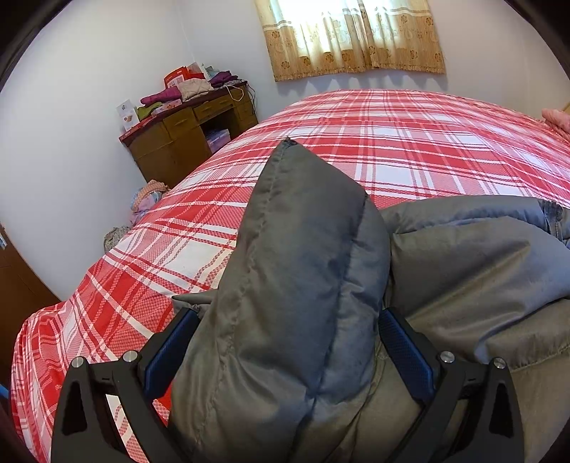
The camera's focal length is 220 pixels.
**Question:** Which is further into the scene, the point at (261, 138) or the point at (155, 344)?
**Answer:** The point at (261, 138).

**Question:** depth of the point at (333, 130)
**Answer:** Approx. 35.8 centimeters.

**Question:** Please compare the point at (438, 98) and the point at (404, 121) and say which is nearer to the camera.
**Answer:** The point at (404, 121).

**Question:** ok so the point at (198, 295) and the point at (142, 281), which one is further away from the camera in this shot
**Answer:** The point at (142, 281).

